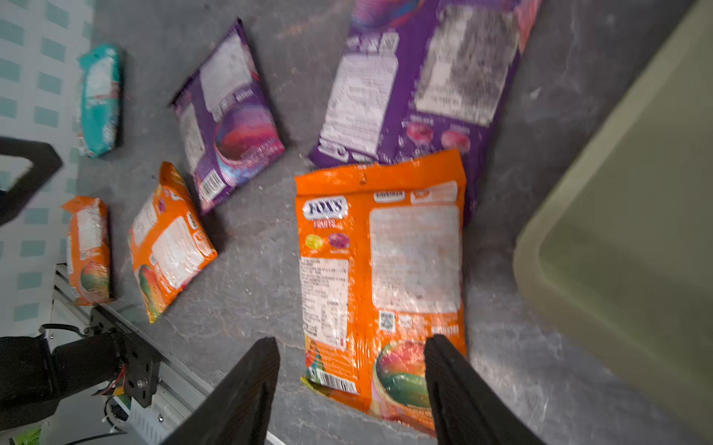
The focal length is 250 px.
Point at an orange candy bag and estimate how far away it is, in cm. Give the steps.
Location: (380, 217)
Edge pixels: (301, 292), (461, 292)
Apparent size = 461 - 301 = 160 px
True size ≈ 12.3 cm
Depth = focal length · true size / apparent size = 250 · 12.3 / 160 = 19.2 cm
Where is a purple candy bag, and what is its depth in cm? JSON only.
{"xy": [226, 124], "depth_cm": 25.0}
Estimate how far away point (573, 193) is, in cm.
8.4
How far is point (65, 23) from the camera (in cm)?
48.5
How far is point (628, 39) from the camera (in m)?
0.139
